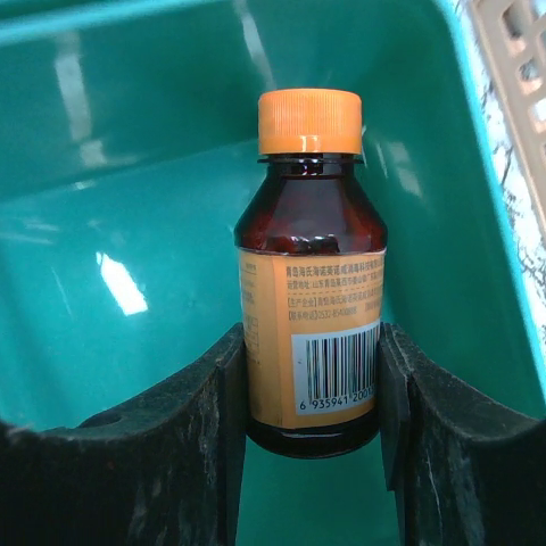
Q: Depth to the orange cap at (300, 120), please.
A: Seen from the camera, the orange cap at (300, 120) lies at a depth of 4.3in.
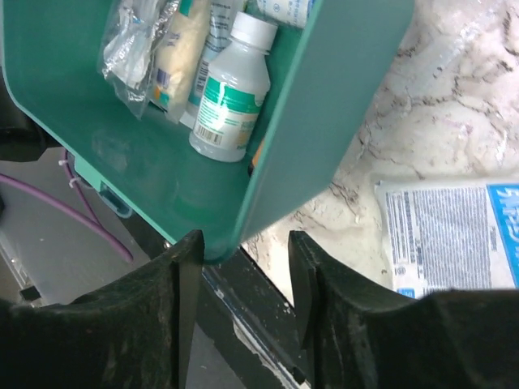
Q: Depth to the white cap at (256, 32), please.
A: Seen from the camera, the white cap at (256, 32) lies at a depth of 8.0in.
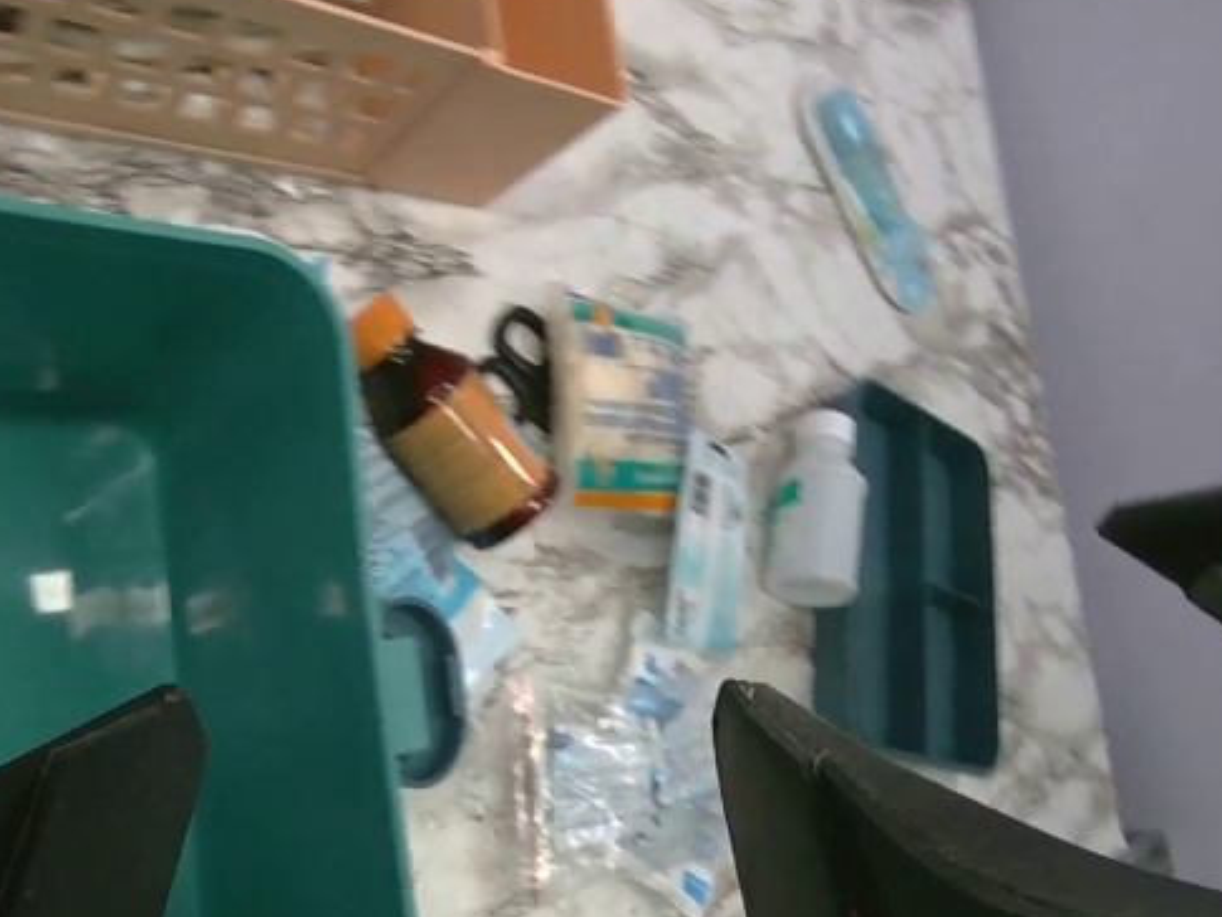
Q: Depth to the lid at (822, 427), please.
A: Seen from the camera, the lid at (822, 427) lies at a depth of 20.6in.
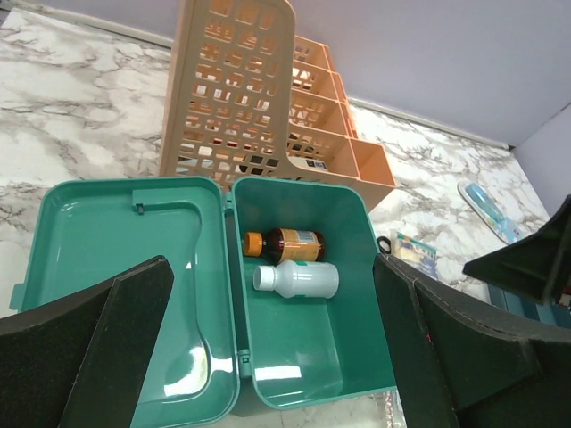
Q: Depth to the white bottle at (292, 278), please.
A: Seen from the camera, the white bottle at (292, 278) lies at a depth of 15.9in.
